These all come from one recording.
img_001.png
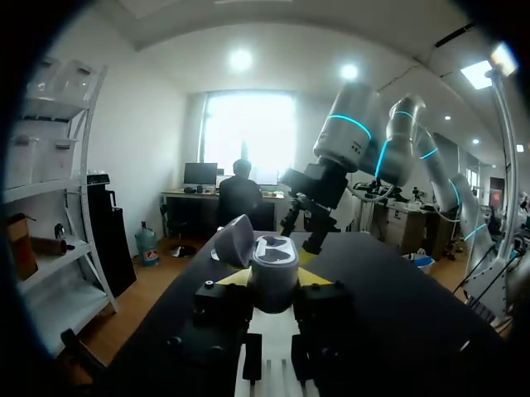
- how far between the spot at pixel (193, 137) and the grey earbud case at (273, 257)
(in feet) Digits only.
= 10.3
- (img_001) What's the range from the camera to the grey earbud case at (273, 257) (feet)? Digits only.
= 0.3
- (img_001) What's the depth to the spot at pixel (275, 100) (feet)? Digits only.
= 8.6
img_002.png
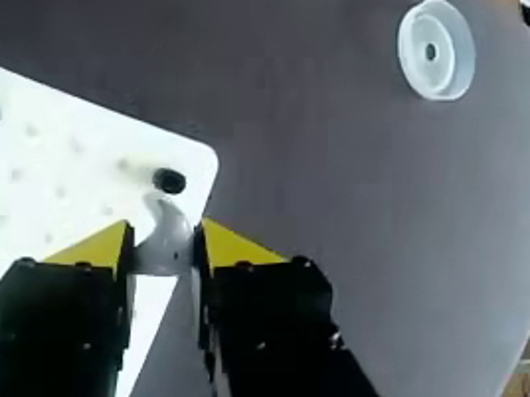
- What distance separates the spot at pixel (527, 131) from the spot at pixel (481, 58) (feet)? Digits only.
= 0.3
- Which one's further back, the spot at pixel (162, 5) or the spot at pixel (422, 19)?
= spot at pixel (422, 19)
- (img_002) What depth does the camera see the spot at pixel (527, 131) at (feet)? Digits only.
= 1.0
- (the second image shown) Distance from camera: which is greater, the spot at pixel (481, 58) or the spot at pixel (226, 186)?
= spot at pixel (481, 58)
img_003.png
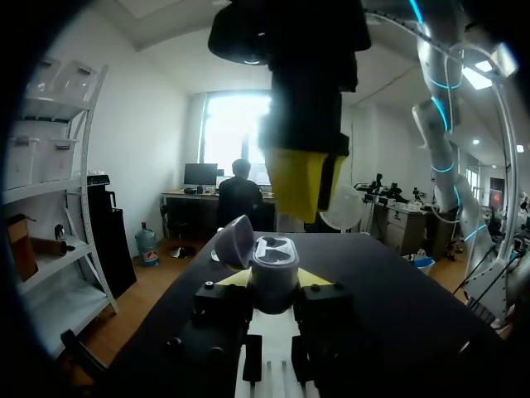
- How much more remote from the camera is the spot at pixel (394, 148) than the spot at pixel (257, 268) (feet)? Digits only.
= 7.8
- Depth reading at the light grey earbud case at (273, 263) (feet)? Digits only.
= 0.3
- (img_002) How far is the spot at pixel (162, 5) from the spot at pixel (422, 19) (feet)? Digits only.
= 0.5
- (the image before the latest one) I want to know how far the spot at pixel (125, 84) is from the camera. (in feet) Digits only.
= 0.5
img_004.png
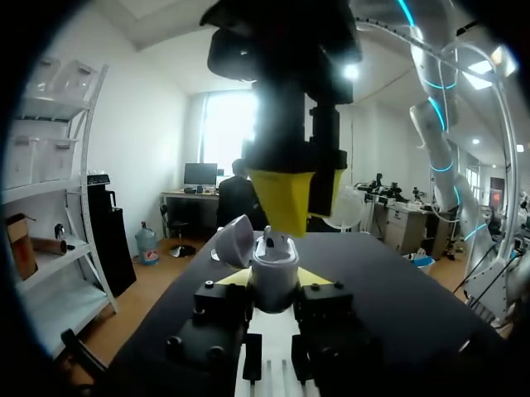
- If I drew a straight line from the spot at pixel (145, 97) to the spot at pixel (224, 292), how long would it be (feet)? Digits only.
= 8.1
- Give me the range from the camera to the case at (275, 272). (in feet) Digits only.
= 0.3
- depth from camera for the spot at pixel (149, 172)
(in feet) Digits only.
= 6.0
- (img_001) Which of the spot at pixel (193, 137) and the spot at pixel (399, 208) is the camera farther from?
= spot at pixel (193, 137)
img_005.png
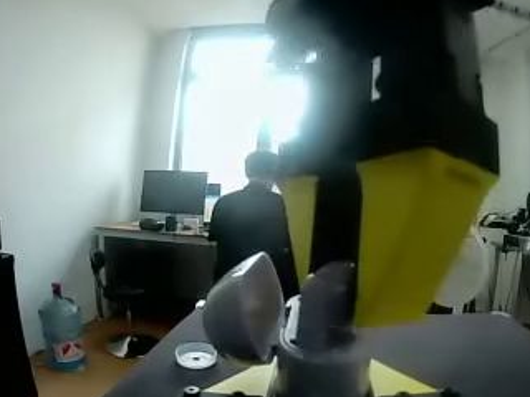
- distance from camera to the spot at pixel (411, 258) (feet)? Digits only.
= 0.2
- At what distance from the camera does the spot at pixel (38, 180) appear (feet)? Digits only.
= 5.9
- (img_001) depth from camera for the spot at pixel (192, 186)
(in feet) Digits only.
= 8.3
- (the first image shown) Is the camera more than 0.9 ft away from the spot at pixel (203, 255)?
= Yes.
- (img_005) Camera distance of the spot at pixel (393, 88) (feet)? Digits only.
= 0.2
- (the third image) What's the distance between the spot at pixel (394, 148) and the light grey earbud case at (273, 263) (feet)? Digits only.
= 11.1
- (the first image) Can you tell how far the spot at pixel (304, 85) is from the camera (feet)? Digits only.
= 7.8
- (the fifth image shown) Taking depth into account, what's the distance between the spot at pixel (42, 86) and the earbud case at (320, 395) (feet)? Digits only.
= 7.4
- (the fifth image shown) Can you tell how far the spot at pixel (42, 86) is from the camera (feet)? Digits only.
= 5.6
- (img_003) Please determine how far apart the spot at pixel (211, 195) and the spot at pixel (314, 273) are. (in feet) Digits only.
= 6.3
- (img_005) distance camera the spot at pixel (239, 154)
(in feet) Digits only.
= 9.6
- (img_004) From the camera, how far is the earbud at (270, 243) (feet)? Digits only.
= 0.3
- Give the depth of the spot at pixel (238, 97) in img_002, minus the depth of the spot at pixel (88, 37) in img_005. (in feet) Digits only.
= -6.1
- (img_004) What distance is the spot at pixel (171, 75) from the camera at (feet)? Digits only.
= 5.7
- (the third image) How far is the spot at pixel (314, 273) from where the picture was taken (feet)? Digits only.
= 1.3
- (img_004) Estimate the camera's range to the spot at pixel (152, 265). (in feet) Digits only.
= 4.9
